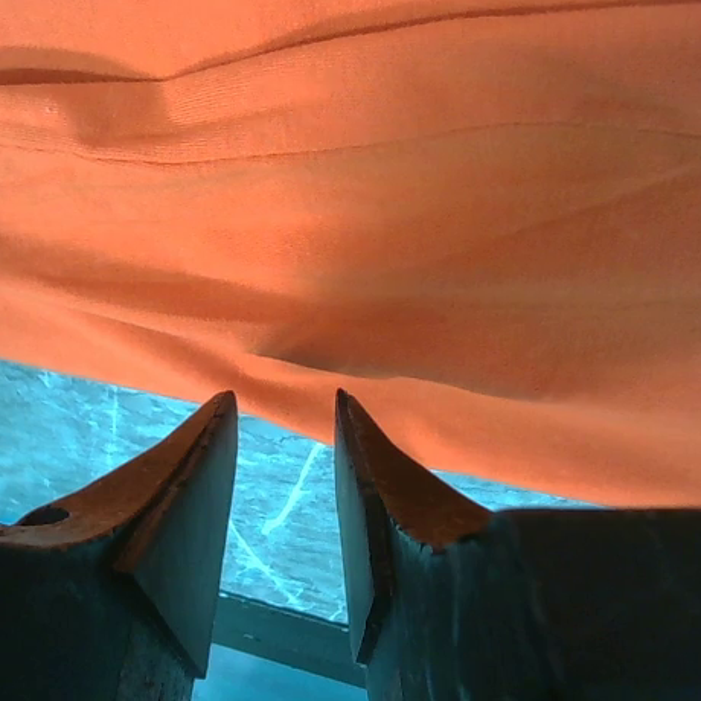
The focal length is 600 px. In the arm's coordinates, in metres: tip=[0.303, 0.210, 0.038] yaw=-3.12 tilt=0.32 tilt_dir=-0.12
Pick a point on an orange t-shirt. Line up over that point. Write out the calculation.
Orange t-shirt: at (473, 198)
Spot straight below the gripper: (298, 371)
Offset right in the picture ≈ 0.033 m
Offset up in the picture ≈ 0.058 m
Picture right, in the arm's axes = (cos(yaw), sin(yaw)) = (cos(-3.12), sin(-3.12)) = (-1.000, -0.022)
Picture up, in the arm's axes = (-sin(yaw), cos(yaw)) = (0.022, -1.000)
Move = offset right × picture right + offset up × picture up = 0.033 × (-1.000, -0.022) + 0.058 × (0.022, -1.000) = (-0.032, -0.059) m
Target = tip + move = (0.303, 0.210) + (-0.032, -0.059) = (0.271, 0.151) m
Length of the move = √((-0.032)² + (-0.059)²) = 0.067 m
Lined up before moving (within 0.02 m)? 0.067 ≥ 0.02, so no
